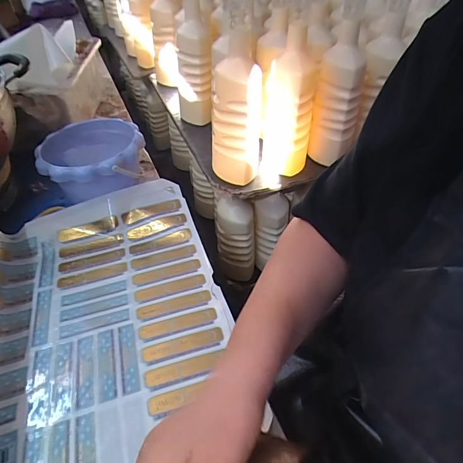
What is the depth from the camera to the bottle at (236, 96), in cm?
53.6
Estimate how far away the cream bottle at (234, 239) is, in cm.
74.5
